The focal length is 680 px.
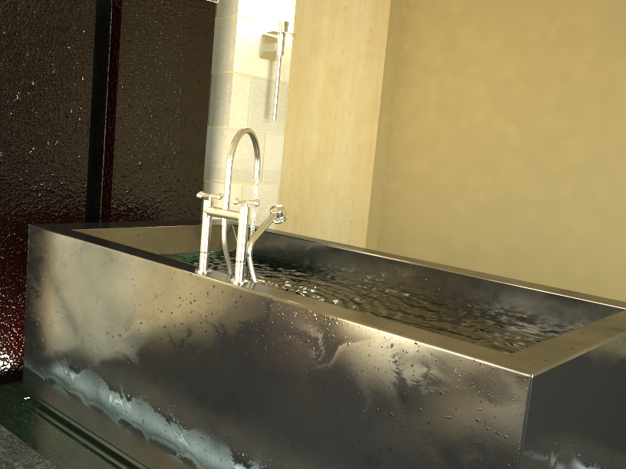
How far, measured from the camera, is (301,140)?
4.81 meters

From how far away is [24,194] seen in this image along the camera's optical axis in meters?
3.01

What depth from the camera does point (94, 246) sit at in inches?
95.9

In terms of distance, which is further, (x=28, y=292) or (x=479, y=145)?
(x=479, y=145)

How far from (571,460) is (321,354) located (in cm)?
66

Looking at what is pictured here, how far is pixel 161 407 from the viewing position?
87.0 inches

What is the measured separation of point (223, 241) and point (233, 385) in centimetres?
43

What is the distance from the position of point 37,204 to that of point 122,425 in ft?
3.99

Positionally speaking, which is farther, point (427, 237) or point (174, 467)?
point (427, 237)

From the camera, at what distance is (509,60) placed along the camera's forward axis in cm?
493

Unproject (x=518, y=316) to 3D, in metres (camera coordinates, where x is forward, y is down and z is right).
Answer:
(2.43, 0.29, 0.72)

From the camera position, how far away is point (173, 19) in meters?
3.46

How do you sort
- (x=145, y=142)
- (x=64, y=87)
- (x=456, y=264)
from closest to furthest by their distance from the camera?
(x=64, y=87) → (x=145, y=142) → (x=456, y=264)

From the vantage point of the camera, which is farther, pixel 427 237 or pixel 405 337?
pixel 427 237

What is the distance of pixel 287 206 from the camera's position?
4.80m

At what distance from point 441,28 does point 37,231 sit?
12.0 feet

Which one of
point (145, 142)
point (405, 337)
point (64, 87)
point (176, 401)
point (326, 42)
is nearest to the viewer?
point (405, 337)

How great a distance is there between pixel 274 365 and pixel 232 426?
27 cm

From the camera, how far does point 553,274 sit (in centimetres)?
478

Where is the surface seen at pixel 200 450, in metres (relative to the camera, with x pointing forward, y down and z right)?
(2.09, 0.67, -0.35)

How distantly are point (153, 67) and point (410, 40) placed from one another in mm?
2672

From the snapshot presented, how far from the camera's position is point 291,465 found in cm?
184

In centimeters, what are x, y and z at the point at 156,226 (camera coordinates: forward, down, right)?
(304, -4, -71)
